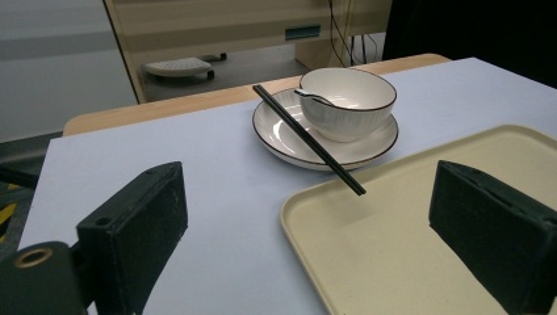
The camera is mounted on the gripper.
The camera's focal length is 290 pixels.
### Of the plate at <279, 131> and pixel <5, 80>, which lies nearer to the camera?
The plate at <279, 131>.

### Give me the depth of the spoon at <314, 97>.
About 29.3cm.

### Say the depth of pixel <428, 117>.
About 42.7cm.

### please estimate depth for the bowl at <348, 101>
About 38.5cm.

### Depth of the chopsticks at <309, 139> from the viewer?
About 31.4cm.

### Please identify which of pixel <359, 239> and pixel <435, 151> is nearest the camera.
Pixel <359, 239>.

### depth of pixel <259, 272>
About 23.4cm.

